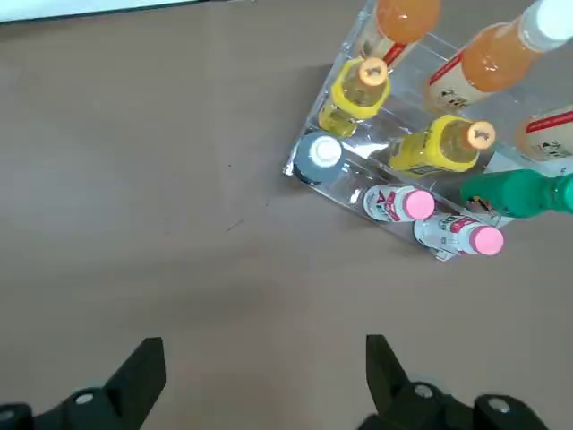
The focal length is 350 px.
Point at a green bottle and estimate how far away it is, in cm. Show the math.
Position in the image: (519, 192)
Endpoints: (516, 170), (516, 218)
Size in pixels = 218 - 170 = 48 px
Physical size ~ 6.3 cm
Depth = focal length * physical size / size in pixels = 350 * 6.3 / 48 = 45.9 cm
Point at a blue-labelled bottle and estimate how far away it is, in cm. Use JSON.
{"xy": [317, 157], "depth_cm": 43.8}
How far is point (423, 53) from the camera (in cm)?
45.6
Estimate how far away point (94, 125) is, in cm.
64.9
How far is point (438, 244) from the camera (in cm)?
57.3
